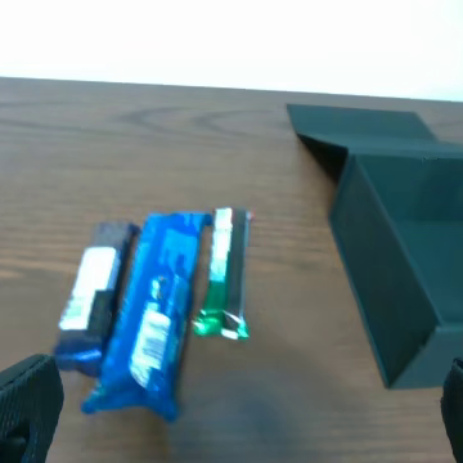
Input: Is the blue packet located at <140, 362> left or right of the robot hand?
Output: Left.
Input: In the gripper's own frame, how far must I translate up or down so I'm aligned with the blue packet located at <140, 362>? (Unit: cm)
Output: Down by 10.2 centimetres.
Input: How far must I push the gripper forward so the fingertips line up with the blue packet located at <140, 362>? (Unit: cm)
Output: 11.3 centimetres.
